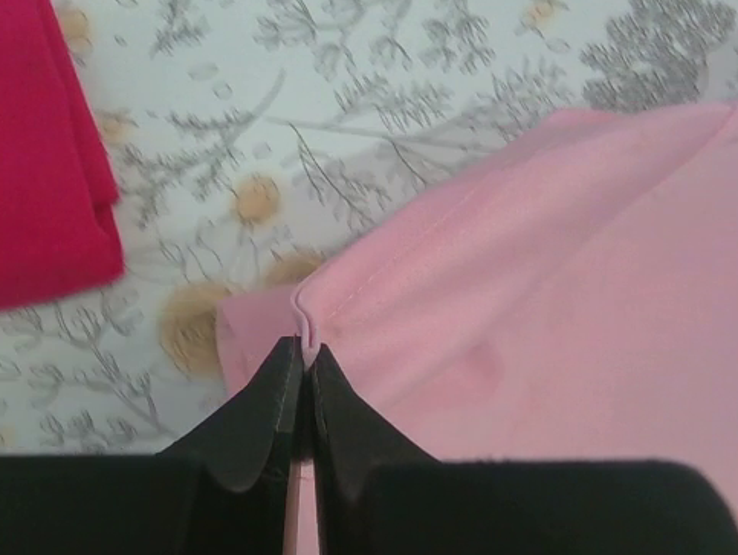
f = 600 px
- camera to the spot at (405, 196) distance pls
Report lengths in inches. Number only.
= 9.8
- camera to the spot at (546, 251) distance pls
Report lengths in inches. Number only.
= 10.6
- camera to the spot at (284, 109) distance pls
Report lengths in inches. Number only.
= 9.7
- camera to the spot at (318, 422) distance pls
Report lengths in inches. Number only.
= 3.6
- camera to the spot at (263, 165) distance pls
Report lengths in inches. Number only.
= 9.6
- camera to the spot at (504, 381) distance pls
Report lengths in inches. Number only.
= 10.4
